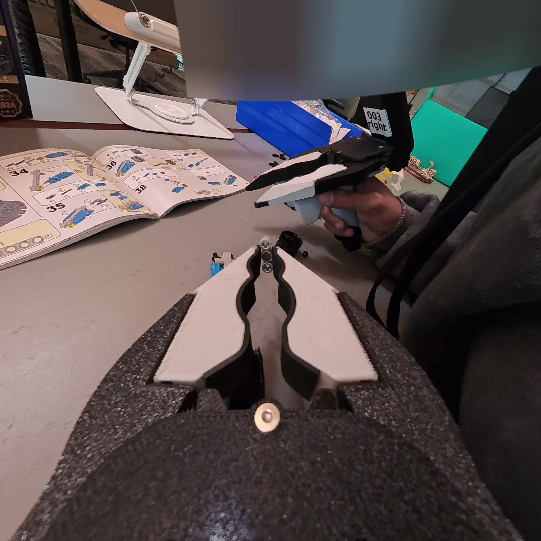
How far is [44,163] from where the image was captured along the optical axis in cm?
22.6

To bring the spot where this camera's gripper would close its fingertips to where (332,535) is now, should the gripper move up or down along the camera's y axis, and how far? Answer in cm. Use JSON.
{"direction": "down", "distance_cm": 5.8}

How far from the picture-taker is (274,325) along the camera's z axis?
0.214 metres

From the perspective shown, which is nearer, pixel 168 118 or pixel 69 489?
pixel 69 489

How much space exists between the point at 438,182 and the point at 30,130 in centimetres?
149.6

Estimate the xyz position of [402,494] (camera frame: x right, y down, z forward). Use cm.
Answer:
(2.4, 4.0, 4.1)

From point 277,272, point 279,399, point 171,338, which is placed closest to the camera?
point 171,338

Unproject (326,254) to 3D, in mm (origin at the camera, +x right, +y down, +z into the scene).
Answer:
(82, -24, 332)

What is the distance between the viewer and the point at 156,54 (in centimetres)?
250.8

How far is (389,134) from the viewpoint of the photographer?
244 millimetres

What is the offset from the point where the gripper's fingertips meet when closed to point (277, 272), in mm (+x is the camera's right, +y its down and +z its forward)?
(4, 15, -31)

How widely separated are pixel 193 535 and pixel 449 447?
0.177ft

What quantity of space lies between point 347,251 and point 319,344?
30.7cm

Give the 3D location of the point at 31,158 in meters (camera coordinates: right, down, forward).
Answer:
(-0.237, -0.111, 0.225)

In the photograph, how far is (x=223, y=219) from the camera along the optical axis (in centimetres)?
29.8

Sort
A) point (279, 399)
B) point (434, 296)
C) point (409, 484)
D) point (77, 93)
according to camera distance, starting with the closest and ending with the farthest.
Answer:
1. point (409, 484)
2. point (279, 399)
3. point (434, 296)
4. point (77, 93)

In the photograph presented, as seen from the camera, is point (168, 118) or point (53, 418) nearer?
point (53, 418)

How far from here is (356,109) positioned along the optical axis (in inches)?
89.55

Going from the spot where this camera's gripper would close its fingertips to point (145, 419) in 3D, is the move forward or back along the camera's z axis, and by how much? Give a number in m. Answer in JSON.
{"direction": "back", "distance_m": 0.098}

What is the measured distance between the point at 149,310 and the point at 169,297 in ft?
0.062

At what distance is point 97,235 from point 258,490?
9.55 inches

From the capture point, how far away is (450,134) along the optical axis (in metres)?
1.102

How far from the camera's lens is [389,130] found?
238 millimetres

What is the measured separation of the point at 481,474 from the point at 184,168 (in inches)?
16.56

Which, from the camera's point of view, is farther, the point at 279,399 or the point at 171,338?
the point at 279,399

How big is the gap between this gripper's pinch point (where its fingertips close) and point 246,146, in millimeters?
444

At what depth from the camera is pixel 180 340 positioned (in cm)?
7.4
